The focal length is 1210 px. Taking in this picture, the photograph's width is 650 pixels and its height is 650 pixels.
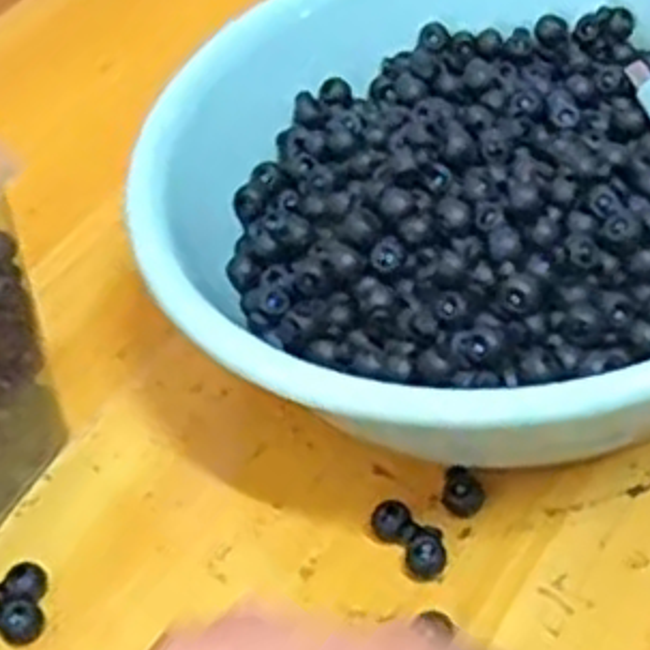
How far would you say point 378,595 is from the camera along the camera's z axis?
0.463m

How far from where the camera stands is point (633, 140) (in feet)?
1.701

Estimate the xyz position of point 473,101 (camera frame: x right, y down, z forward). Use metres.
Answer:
(0.068, -0.103, 0.551)

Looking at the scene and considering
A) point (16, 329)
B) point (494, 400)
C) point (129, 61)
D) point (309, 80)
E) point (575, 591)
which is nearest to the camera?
point (494, 400)

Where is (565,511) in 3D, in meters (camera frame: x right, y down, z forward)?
(0.093, 0.072, 0.470)

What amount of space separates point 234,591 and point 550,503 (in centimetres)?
12.5

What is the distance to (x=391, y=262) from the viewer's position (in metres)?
0.494

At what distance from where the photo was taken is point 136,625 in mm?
474

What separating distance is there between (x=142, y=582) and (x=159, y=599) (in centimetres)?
1.1

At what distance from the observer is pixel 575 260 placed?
1.519ft

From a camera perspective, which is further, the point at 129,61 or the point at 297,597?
the point at 129,61

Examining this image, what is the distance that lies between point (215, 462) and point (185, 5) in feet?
1.197

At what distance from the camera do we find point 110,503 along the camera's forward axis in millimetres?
517

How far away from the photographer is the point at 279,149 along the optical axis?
583 mm

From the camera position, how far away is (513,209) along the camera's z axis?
480 millimetres

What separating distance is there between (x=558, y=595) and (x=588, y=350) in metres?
0.090

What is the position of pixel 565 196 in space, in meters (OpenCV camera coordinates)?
(0.097, -0.052, 0.482)

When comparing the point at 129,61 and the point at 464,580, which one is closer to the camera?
the point at 464,580

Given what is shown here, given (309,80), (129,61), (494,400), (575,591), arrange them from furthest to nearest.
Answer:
1. (129,61)
2. (309,80)
3. (575,591)
4. (494,400)

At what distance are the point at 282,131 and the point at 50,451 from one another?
18.1cm

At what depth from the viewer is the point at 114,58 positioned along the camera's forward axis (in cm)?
75.1

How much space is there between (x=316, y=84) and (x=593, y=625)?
0.966 ft

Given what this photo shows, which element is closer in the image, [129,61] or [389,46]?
[389,46]
